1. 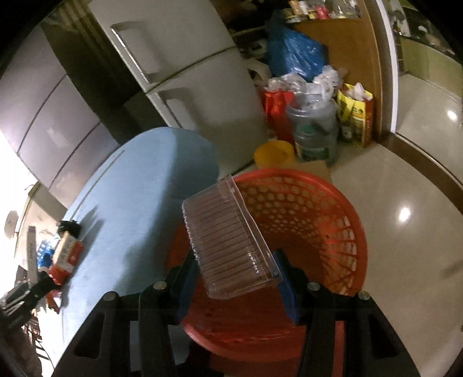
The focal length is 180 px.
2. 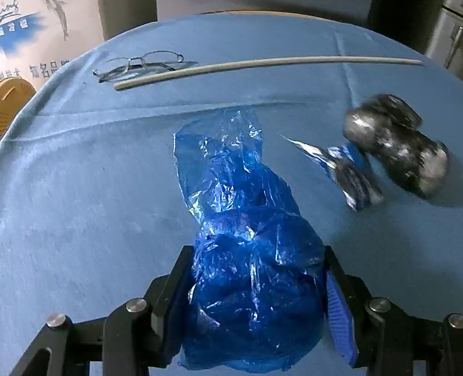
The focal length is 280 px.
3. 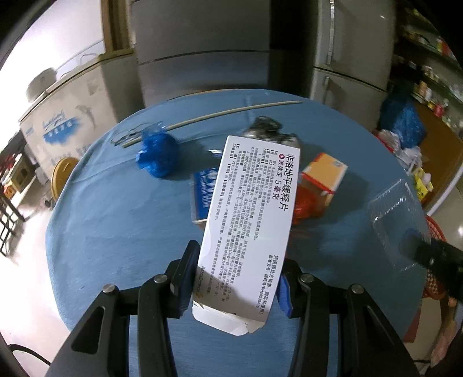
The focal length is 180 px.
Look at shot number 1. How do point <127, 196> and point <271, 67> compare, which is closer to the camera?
point <127, 196>
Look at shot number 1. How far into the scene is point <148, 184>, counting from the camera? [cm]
28.0 cm
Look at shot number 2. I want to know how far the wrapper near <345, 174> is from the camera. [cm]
20.7 cm
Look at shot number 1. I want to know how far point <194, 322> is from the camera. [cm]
16.8 cm
